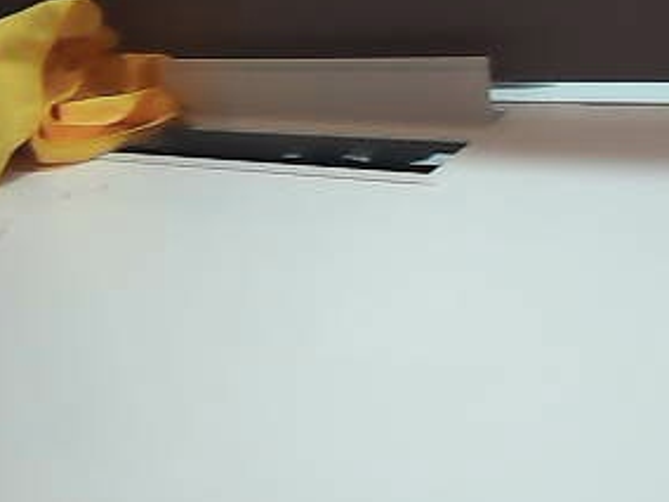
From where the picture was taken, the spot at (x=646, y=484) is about 42.2 centimeters away.
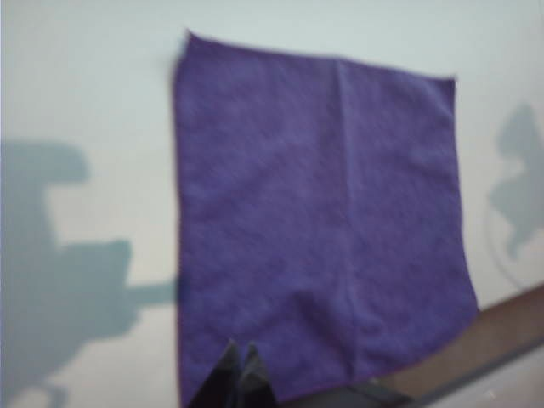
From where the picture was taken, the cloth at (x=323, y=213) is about 34.1 centimeters away.
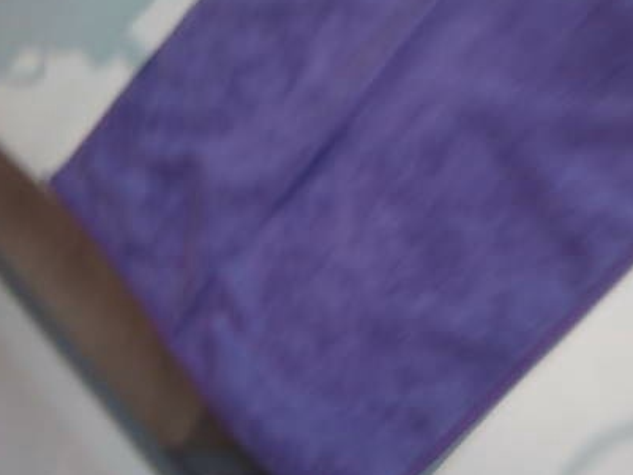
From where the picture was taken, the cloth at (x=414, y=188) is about 35.3 centimeters away.
